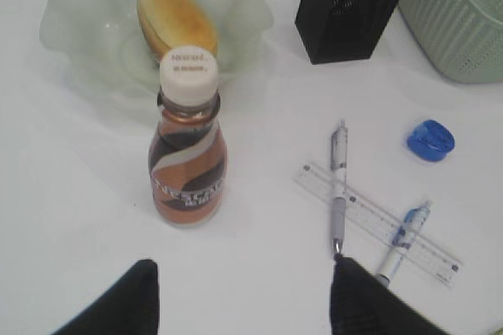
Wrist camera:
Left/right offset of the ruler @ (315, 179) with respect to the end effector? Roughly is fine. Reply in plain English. The off-center distance of the ruler @ (315, 179) from the gripper centerline is 0.07 m right.
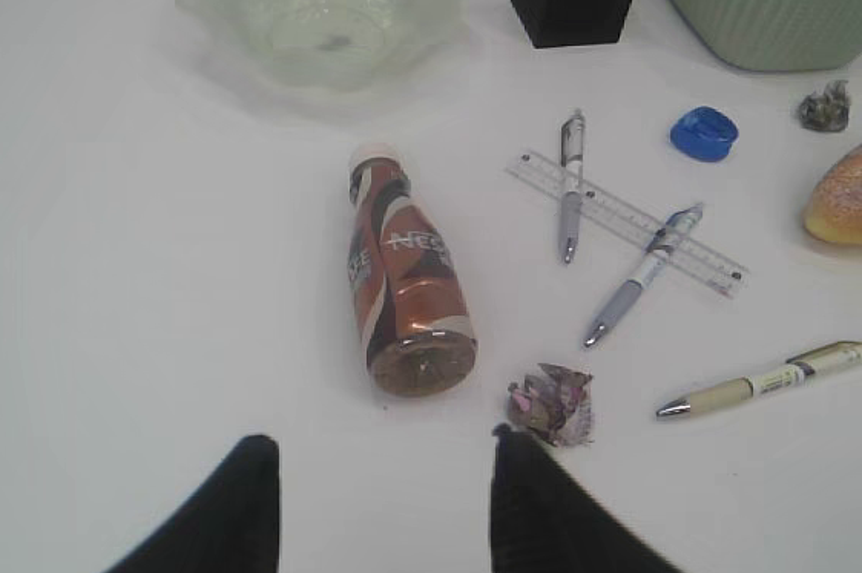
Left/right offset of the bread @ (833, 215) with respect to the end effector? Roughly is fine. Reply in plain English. The off-center distance of the bread @ (833, 215) from the gripper centerline is 0.27 m right.
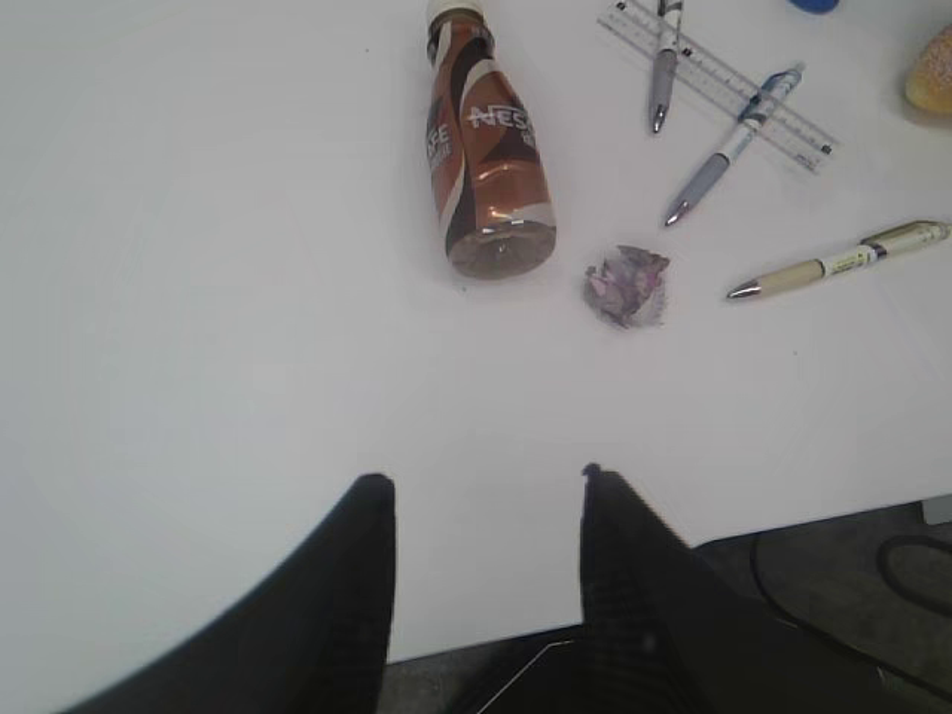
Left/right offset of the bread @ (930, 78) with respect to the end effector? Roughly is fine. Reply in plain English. The off-center distance of the bread @ (930, 78) from the gripper centerline is 0.26 m right.
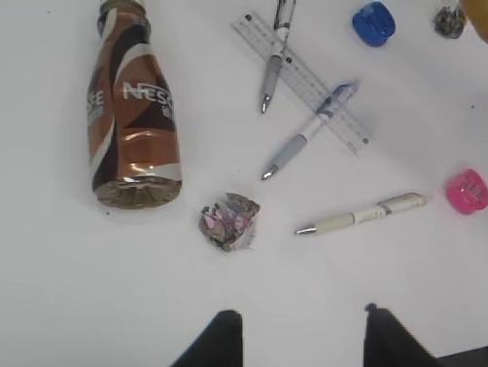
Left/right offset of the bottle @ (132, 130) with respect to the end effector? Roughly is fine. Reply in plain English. The off-center distance of the bottle @ (132, 130) from the gripper centerline is 0.11 m left.
